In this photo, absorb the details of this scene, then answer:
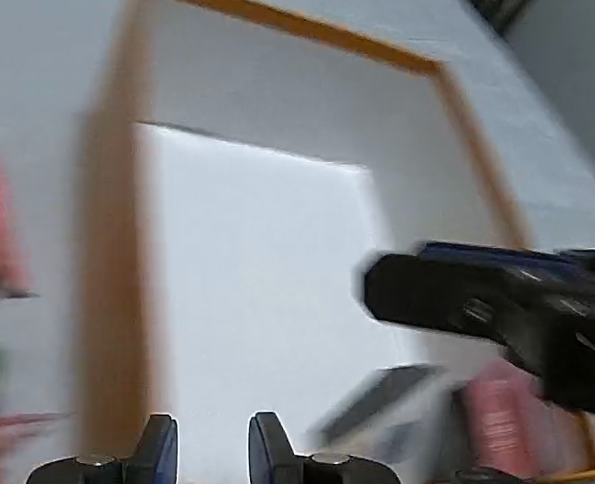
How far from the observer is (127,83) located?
0.33 m

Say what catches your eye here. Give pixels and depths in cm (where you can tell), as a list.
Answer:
- dark box (386, 403)
- pink-brown box (501, 417): 31.3 cm

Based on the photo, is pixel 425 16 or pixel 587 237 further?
pixel 425 16

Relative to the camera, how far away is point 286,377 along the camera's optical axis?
38.5 cm

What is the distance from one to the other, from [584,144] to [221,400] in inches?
56.26

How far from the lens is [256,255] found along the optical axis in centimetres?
43.2

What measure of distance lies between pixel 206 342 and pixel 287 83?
0.597ft

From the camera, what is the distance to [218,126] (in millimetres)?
466

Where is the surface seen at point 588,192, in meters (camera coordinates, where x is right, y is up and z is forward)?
(0.356, 0.062, 0.781)

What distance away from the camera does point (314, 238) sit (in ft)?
1.54

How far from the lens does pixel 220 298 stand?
399 mm

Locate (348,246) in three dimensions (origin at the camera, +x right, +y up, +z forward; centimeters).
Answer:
(3.6, -0.3, 47.9)

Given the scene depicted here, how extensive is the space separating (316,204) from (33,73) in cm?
22.7

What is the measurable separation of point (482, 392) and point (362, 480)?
241 mm

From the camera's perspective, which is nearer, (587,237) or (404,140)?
(404,140)

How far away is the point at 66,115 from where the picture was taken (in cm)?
44.8

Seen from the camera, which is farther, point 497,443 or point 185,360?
point 185,360

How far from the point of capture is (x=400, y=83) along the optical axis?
0.46 m
